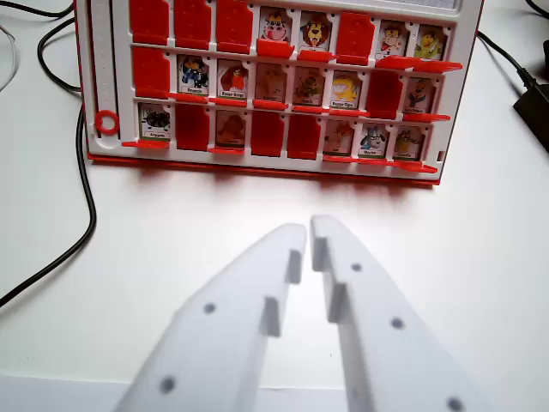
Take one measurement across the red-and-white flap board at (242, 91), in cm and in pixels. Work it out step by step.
True size ≈ 30.5 cm
Opposite edges: (84, 91), (461, 91)
Size in pixels = 461 − 84 = 377 px
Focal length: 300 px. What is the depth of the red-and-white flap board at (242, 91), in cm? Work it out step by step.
Distance = focal length × true size / size in pixels = 300 × 30.5 / 377 = 24.3 cm
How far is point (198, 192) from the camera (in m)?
0.25
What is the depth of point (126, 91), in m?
0.24
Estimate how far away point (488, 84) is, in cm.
36.4
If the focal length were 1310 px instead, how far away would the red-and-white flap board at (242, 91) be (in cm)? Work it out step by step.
Distance = focal length × true size / size in pixels = 1310 × 30.5 / 377 = 106.0 cm
